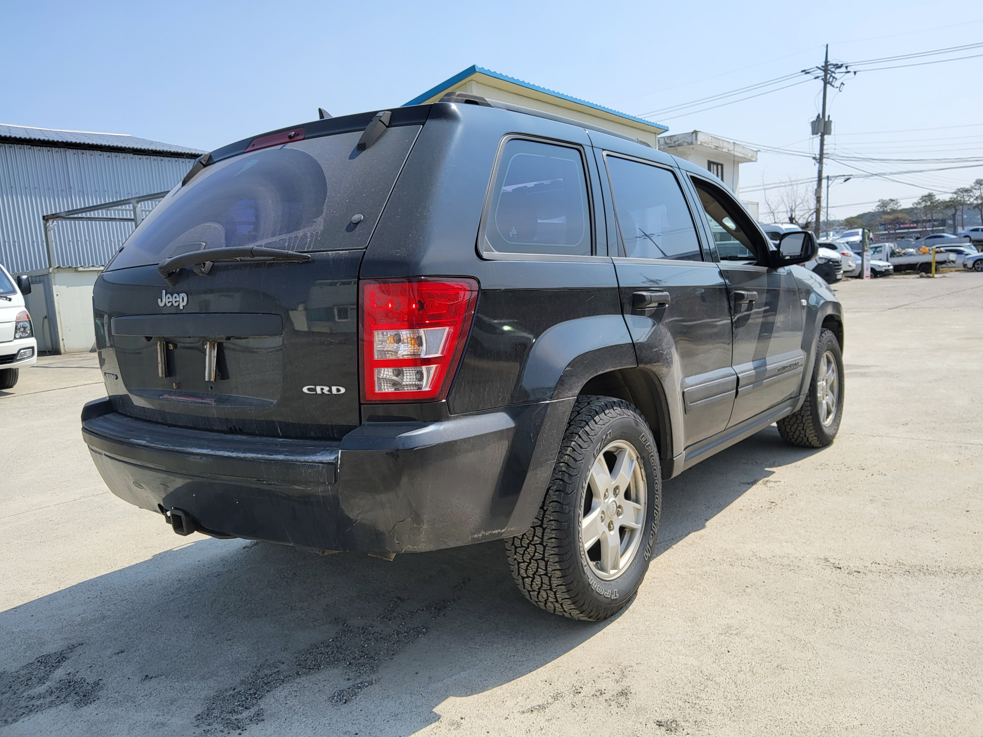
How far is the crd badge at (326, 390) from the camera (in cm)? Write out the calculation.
Opposite edges: (302, 389), (345, 390)
True size ≈ 11.1 cm
Apparent size = sqrt((345 - 302)^2 + (390 - 389)^2) = 43 px
Focal length ≈ 740 px
Distance = focal length * true size / apparent size = 740 * 11.1 / 43 = 191.0 cm
